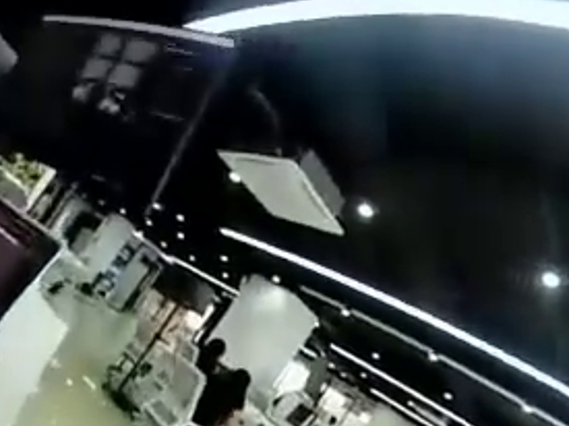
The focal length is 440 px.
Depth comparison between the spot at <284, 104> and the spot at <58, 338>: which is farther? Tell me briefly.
The spot at <284, 104> is more distant.
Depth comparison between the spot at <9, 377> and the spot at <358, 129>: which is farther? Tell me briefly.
The spot at <358, 129> is more distant.
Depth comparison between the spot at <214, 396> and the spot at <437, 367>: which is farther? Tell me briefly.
The spot at <437, 367> is more distant.
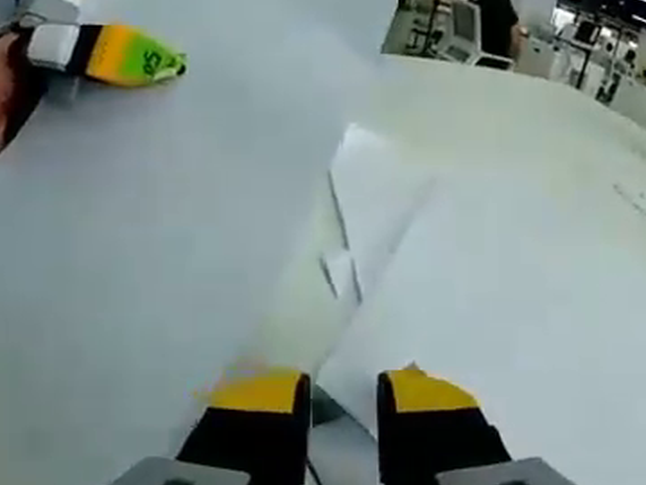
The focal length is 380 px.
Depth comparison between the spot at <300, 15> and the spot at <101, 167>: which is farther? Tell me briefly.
The spot at <101, 167> is more distant.
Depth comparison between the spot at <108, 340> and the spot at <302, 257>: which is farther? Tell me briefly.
The spot at <302, 257> is more distant.
